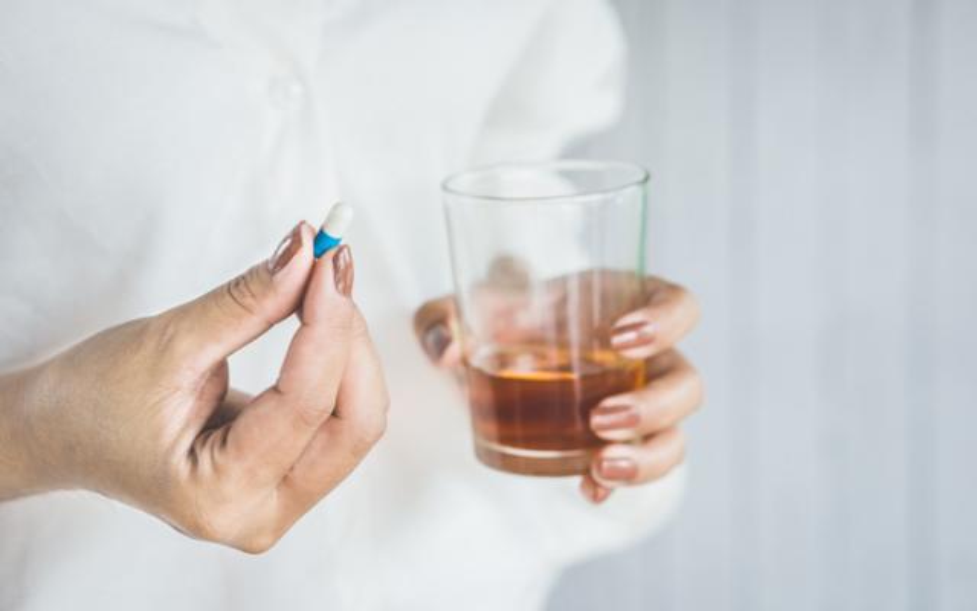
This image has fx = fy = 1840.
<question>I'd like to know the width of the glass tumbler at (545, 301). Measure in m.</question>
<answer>0.063 meters</answer>
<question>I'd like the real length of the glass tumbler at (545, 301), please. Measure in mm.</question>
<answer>108 millimeters</answer>
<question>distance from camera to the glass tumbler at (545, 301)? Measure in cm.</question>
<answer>64.4 centimeters</answer>
